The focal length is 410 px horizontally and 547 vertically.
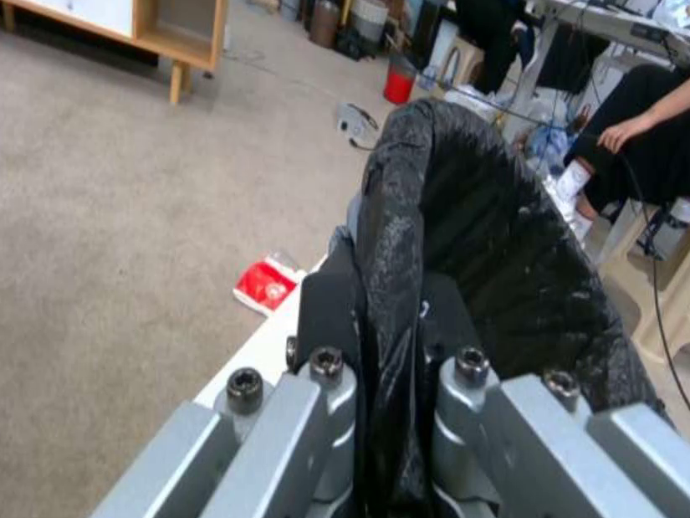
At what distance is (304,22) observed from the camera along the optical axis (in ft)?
12.13

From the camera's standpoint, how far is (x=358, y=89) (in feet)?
9.01

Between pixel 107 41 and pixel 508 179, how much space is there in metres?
2.07

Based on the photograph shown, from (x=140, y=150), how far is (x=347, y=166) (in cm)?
80.0

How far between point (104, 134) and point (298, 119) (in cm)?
89.0

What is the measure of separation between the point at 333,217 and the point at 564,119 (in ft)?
8.94

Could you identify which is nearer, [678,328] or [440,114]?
[440,114]

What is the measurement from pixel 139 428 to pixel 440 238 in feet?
2.05

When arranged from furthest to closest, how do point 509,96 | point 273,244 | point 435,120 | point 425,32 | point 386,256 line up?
point 425,32, point 509,96, point 273,244, point 435,120, point 386,256

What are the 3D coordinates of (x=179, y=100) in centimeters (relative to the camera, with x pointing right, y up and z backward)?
(-66.9, 48.0, -162.9)

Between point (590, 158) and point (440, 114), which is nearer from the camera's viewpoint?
point (440, 114)

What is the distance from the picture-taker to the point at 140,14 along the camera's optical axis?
4.881 ft

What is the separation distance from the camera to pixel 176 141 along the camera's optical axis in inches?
54.38

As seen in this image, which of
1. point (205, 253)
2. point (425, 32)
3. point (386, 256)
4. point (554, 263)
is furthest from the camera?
point (425, 32)

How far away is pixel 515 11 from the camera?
92.37 inches

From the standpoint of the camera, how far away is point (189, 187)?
120.7 cm

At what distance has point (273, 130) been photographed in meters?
1.74

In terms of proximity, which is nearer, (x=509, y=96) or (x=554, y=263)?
(x=554, y=263)

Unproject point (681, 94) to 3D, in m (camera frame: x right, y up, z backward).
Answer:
(1.023, 0.376, -1.254)

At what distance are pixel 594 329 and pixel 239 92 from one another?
75.83 inches

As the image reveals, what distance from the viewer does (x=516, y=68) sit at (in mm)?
2532

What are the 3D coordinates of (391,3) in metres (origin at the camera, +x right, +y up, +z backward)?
(0.476, 1.932, -4.127)

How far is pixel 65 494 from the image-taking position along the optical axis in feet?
1.80
